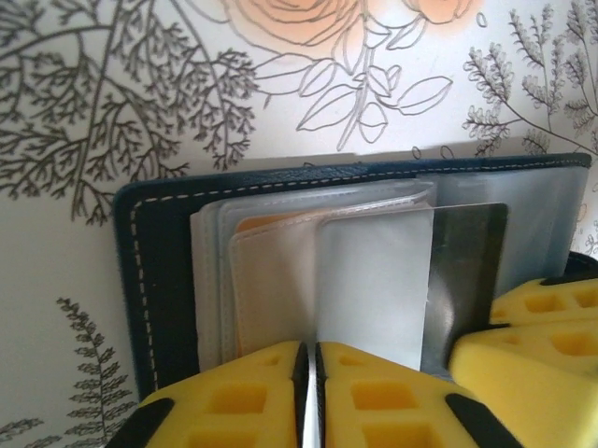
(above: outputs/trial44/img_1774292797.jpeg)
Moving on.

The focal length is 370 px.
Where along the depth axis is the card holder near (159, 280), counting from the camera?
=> Close to 74 millimetres.
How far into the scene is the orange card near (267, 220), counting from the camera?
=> About 80 millimetres.
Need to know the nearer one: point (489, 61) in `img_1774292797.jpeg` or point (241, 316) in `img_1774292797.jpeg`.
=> Closer: point (241, 316) in `img_1774292797.jpeg`
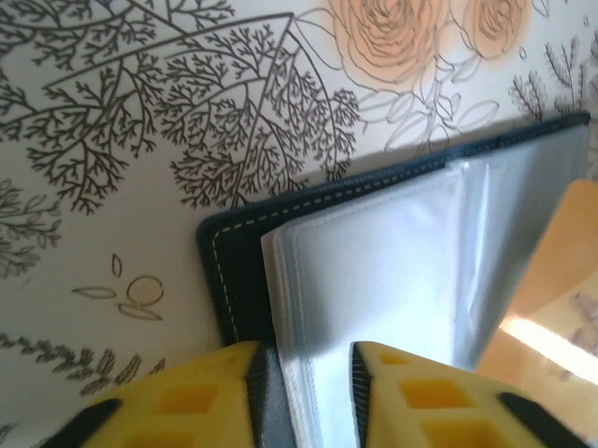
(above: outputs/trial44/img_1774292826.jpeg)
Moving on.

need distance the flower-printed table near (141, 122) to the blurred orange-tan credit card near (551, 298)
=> Around 133 millimetres.
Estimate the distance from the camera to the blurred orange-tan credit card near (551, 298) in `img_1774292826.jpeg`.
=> That's 121 millimetres.
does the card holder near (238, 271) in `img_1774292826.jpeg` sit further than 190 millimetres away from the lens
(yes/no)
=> No.
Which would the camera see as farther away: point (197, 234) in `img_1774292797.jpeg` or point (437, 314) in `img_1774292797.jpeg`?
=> The farther one is point (437, 314) in `img_1774292797.jpeg`.
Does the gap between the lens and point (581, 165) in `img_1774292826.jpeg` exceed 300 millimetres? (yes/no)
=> No.
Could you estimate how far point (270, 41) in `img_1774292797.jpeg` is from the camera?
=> Close to 73 millimetres.
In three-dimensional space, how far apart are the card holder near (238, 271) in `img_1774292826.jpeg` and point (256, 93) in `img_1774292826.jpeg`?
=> approx 40 millimetres
